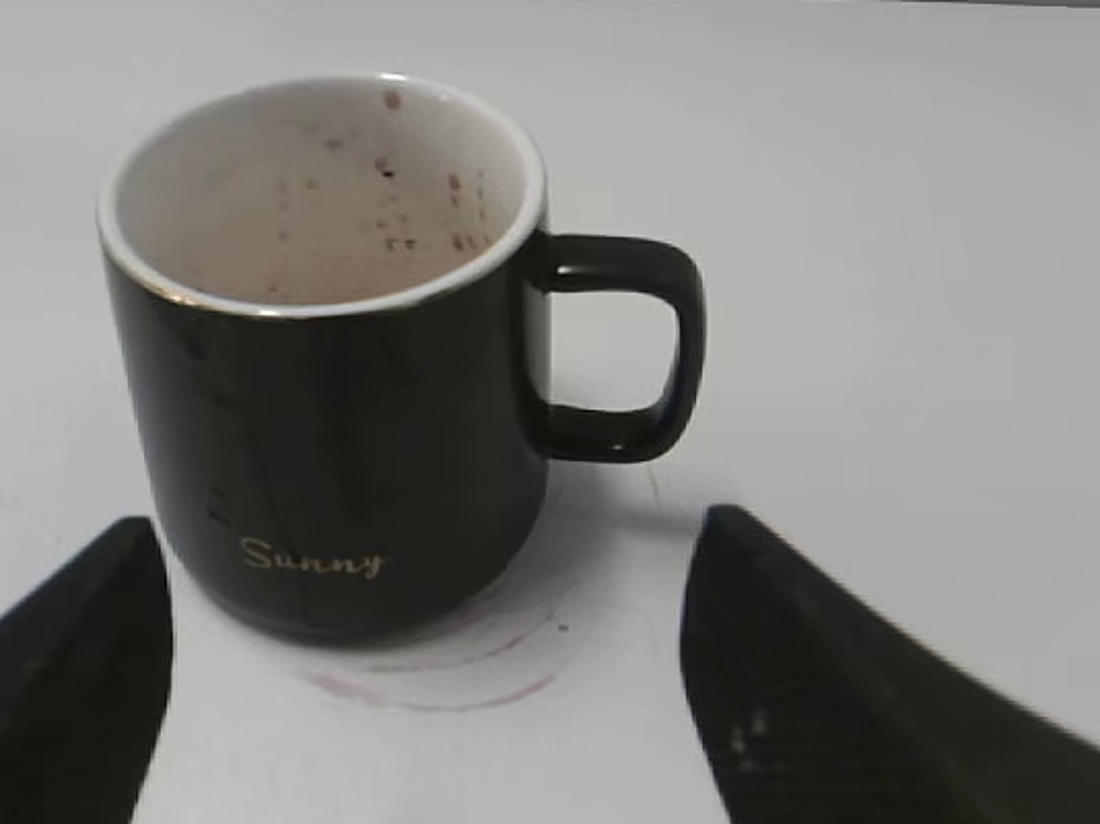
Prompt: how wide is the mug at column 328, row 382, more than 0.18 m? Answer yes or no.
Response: no

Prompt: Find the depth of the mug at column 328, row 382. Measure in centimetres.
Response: Its depth is about 16.2 cm.

